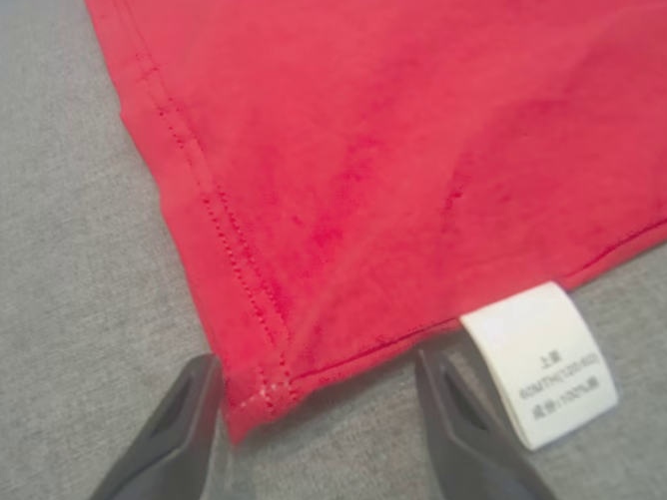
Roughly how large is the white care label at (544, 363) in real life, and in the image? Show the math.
Real span ≈ 3.1 cm
Opposite edges: (512, 297), (576, 428)
Span in pixels = √((576 − 512)² + (428 − 297)²) = 146 px
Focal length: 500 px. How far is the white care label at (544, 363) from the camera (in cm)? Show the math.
Depth = focal length × real span / span in pixels = 500 × 3.1 / 146 = 10.6 cm
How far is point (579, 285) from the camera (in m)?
0.117
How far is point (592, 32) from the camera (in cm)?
14.8
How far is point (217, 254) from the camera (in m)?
0.131
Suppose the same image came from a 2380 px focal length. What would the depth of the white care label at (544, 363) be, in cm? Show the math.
Depth = focal length × real span / span in pixels = 2380 × 3.1 / 146 = 50.5 cm
